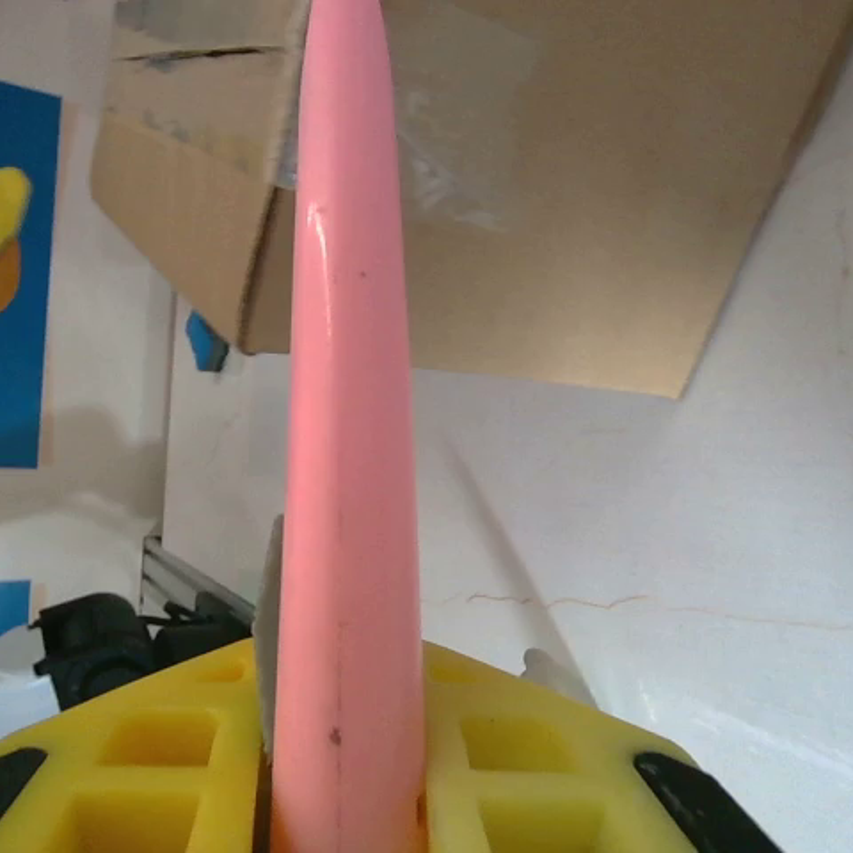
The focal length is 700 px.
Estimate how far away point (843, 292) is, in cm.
19.8
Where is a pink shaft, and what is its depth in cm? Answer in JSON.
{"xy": [347, 782], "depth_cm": 5.6}
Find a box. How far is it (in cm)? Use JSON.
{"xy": [601, 150], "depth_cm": 18.4}
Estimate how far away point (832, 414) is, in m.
0.198
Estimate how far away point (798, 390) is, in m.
0.207
